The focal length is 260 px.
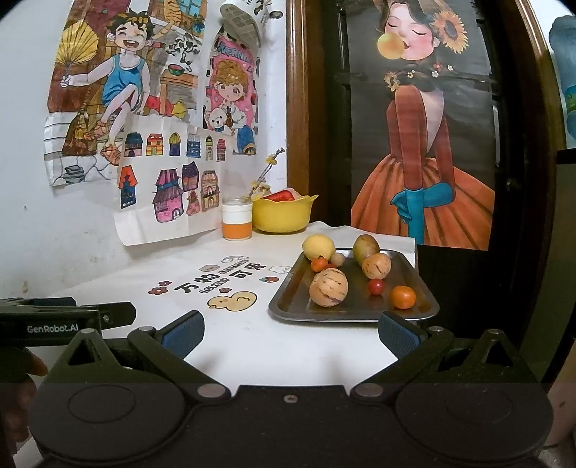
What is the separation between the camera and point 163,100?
466mm

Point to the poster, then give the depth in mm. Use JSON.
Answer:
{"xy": [425, 151], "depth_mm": 888}

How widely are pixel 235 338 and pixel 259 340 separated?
26 millimetres

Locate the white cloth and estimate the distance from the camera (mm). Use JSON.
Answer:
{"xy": [252, 346], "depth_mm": 257}

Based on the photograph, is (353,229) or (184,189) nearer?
(184,189)

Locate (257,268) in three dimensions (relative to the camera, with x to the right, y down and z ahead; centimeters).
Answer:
(-6.0, 3.5, 48.8)

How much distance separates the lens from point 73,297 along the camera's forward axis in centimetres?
31.3

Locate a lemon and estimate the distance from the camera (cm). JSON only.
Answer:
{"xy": [319, 247], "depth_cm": 49.5}

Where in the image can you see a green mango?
(365, 248)

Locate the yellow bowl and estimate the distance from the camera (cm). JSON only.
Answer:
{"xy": [281, 216], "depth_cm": 72.0}

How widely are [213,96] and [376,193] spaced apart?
2.277 feet

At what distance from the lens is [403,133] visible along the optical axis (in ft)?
2.962

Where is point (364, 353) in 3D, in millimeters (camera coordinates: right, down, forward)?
(71, 101, 240)

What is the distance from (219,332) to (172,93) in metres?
0.514

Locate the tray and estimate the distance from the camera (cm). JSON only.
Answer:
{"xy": [284, 306], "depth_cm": 33.0}

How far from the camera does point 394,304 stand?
1.028ft

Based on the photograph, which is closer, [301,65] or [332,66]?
[301,65]

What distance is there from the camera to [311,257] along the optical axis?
0.505m

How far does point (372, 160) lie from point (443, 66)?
0.525m

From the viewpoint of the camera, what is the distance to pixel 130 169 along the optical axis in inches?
17.06

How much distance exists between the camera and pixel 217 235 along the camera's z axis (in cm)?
70.3

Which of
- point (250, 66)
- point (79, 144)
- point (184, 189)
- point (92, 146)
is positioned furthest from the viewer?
point (250, 66)

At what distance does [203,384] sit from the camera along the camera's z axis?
57 mm
